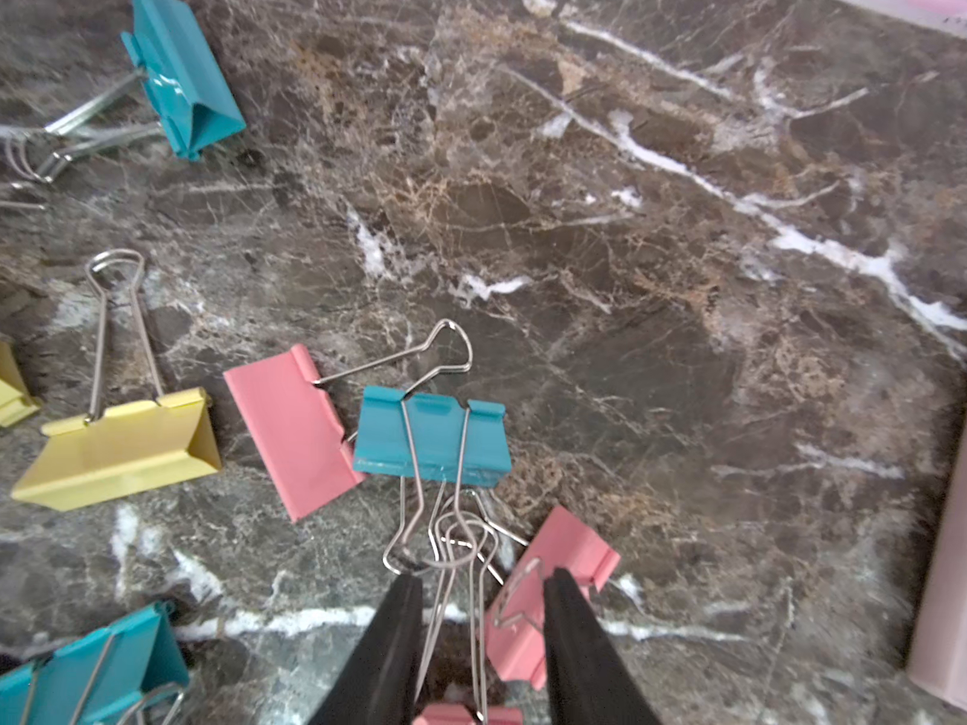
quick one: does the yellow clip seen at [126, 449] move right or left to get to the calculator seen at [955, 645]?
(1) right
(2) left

1

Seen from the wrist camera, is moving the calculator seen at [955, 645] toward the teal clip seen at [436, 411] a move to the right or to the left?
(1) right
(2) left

2

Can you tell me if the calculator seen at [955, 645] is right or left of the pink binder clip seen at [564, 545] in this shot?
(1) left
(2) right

2

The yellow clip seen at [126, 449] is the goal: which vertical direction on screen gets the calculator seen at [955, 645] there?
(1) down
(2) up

2

